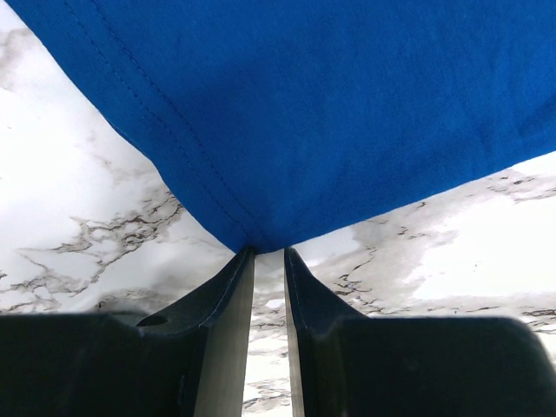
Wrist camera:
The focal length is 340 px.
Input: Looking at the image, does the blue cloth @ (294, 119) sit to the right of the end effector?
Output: Yes
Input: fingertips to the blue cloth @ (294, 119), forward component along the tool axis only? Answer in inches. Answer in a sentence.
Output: The approach depth from the fingertips to the blue cloth @ (294, 119) is about 0.7 inches.
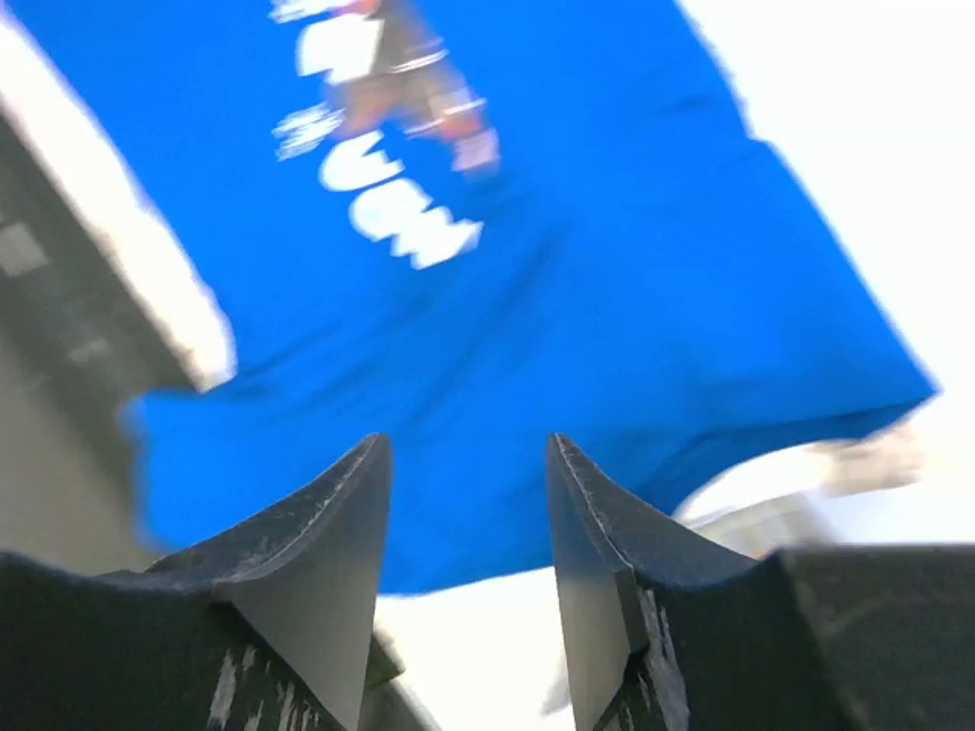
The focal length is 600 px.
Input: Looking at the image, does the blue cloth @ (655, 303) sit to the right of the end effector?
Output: Yes
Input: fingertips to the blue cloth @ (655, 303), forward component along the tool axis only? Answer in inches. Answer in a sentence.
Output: The approach depth from the fingertips to the blue cloth @ (655, 303) is about 6.5 inches.
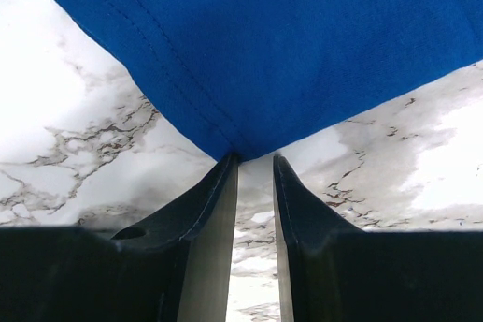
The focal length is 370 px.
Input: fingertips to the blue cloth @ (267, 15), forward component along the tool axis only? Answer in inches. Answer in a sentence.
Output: The approach depth from the fingertips to the blue cloth @ (267, 15) is about 0.7 inches.
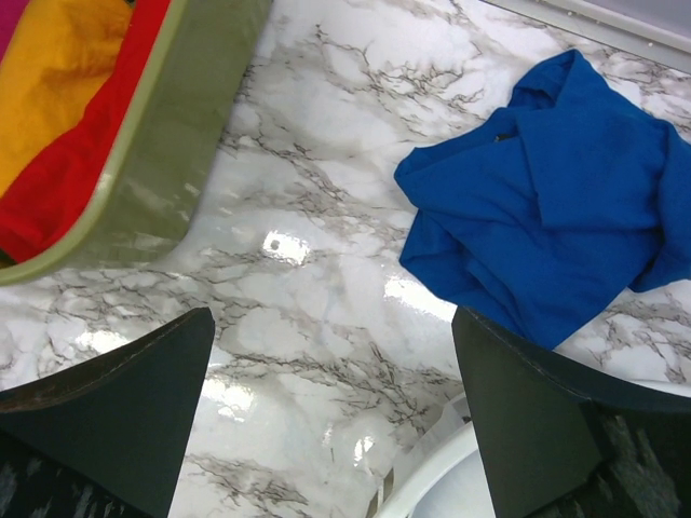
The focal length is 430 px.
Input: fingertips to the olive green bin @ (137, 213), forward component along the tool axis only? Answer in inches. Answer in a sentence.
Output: The approach depth from the fingertips to the olive green bin @ (137, 213) is about 5.2 inches.
